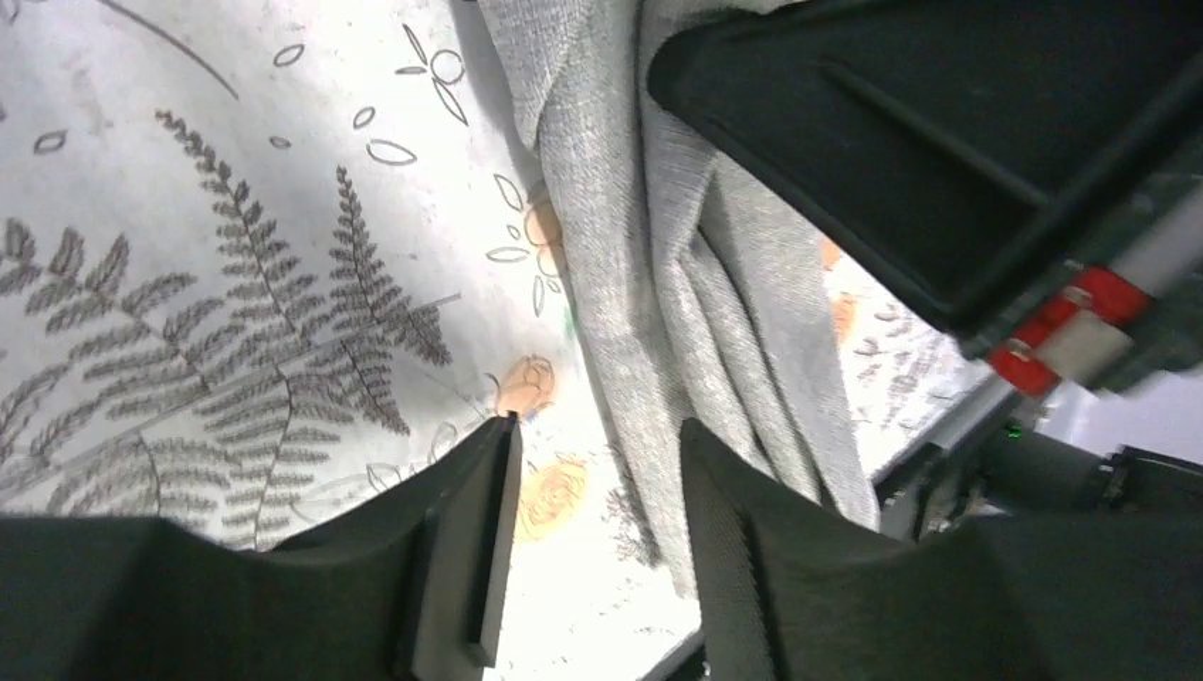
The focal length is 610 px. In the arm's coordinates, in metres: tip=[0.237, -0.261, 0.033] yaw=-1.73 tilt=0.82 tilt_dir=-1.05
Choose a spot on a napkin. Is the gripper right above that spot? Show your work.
Napkin: pixel (667, 284)
Spot straight below the gripper: (541, 390)
Error right in the picture ≈ 0.033 m
Error up in the picture ≈ 0.027 m
Picture right, in the arm's axes = (cos(yaw), sin(yaw)) = (cos(-1.73), sin(-1.73)) = (-0.159, -0.987)
Picture up, in the arm's axes = (-sin(yaw), cos(yaw)) = (0.987, -0.159)
Move = error right · picture right + error up · picture up = 0.033 · (-0.159, -0.987) + 0.027 · (0.987, -0.159) = (0.021, -0.037) m
Goal = tip + move = (0.237, -0.261) + (0.021, -0.037) = (0.258, -0.298) m
Distance to move = √(0.021² + (-0.037)²) = 0.043 m
Lined up (within 0.02 m)? 0.043 ≥ 0.02, so no
